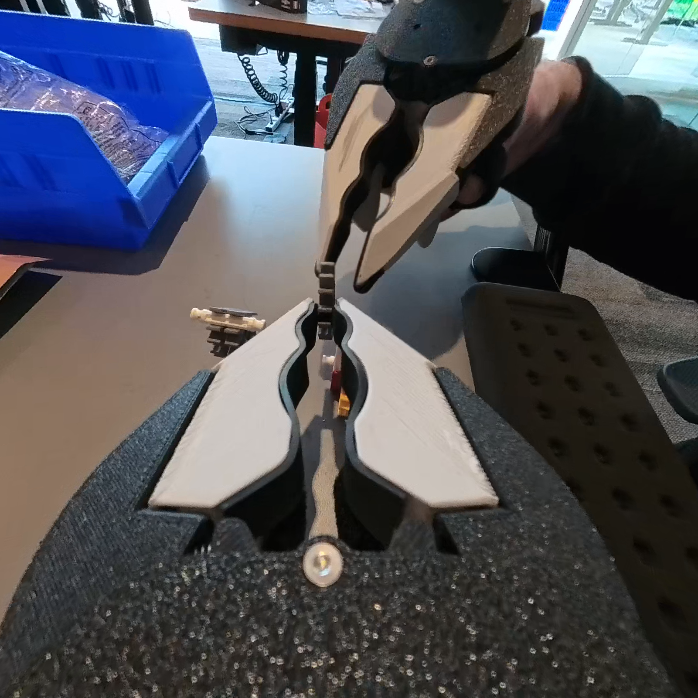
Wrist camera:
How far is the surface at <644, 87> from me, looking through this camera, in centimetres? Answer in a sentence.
The range from the camera to the surface at <644, 87> is 311.4 centimetres.
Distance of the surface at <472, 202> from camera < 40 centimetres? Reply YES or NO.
YES
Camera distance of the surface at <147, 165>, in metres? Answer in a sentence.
Seen from the camera, the surface at <147, 165> lies at a depth of 0.256 metres.
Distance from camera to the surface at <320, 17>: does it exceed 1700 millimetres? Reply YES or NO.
NO
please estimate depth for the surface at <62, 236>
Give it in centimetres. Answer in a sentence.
The distance between the lens and the surface at <62, 236> is 25.8 centimetres.
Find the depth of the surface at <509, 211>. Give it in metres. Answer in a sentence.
From the lens, the surface at <509, 211> is about 0.369 metres away.
